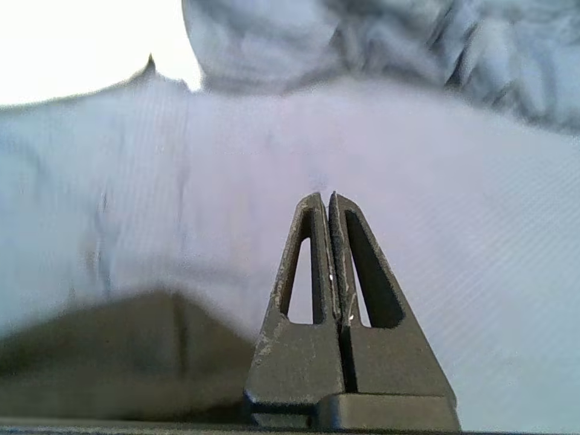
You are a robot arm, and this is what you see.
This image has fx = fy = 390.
Quick one: depth of the point at x=379, y=120? (in cm) No need to be exact.
From where the picture was taken, the point at x=379, y=120 is about 52 centimetres away.
What's farther from the viewpoint: the point at x=491, y=125 or the point at x=500, y=411?
Of the point at x=491, y=125 and the point at x=500, y=411, the more remote from the camera is the point at x=491, y=125.
Which one is farther, camera-wise: the point at x=577, y=159 or the point at x=505, y=296?
Given the point at x=577, y=159 and the point at x=505, y=296, the farther one from the lens is the point at x=577, y=159.
depth of the point at x=154, y=181
(in cm) No need to be exact.
The estimated depth of the point at x=154, y=181 from the camera is 39 centimetres.
